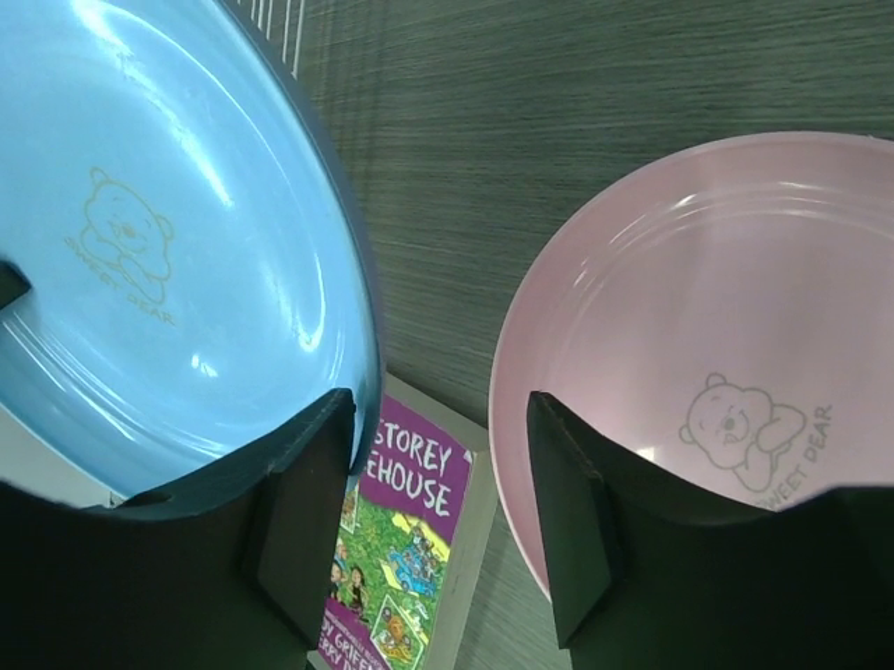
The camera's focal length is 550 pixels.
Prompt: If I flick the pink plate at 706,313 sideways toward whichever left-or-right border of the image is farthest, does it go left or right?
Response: left

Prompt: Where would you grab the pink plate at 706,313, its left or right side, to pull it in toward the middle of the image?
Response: left

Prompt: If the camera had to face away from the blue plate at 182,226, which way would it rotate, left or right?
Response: right

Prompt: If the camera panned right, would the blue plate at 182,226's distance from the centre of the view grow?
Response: yes

